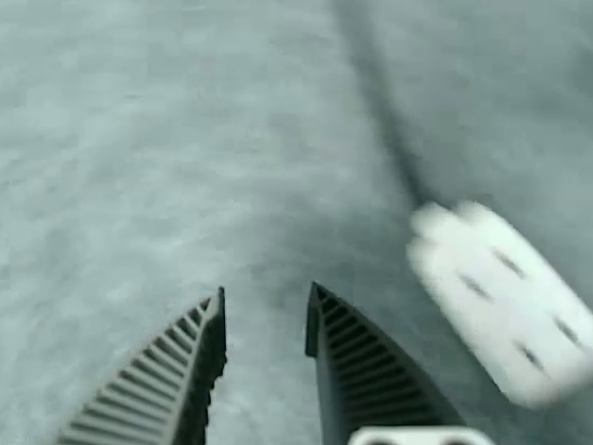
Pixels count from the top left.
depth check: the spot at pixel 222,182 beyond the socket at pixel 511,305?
yes
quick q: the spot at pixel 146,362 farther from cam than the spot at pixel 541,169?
no
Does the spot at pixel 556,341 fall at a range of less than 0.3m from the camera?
yes
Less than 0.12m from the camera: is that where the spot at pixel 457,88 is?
no
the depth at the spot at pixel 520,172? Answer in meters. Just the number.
0.161
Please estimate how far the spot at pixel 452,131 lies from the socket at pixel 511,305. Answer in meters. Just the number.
0.064
